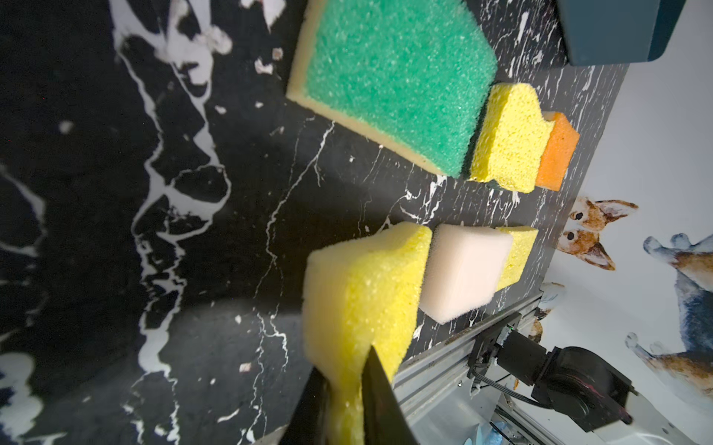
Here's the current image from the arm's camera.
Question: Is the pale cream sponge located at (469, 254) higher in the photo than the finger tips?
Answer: Yes.

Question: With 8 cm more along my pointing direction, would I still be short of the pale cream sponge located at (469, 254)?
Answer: Yes.

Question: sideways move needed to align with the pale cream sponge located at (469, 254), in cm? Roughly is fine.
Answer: About 10 cm right.

